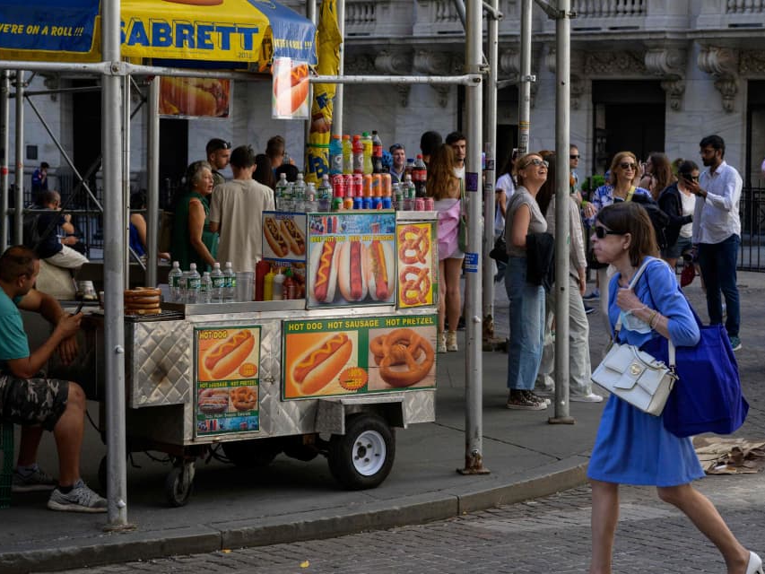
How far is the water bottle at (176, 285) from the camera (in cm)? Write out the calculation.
Opposite edges: (175, 261), (175, 303)
Real size ≈ 21.0 cm
Size in the image = 303 - 261 = 42 px
Focal length ≈ 1540 px
Depth = focal length * real size / size in the image = 1540 * 21.0 / 42 = 770.0 cm
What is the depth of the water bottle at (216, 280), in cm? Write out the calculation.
Opposite edges: (217, 261), (217, 302)
Real size ≈ 20.8 cm
Size in the image = 302 - 261 = 41 px
Depth = focal length * real size / size in the image = 1540 * 20.8 / 41 = 781.3 cm
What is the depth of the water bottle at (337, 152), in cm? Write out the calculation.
Opposite edges: (336, 134), (336, 174)
Real size ≈ 21.5 cm
Size in the image = 174 - 134 = 40 px
Depth = focal length * real size / size in the image = 1540 * 21.5 / 40 = 827.8 cm
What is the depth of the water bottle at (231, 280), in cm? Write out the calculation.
Opposite edges: (229, 262), (231, 302)
Real size ≈ 20.5 cm
Size in the image = sqrt((231 - 229)^2 + (302 - 262)^2) = 40 px
Depth = focal length * real size / size in the image = 1540 * 20.5 / 40 = 789.2 cm
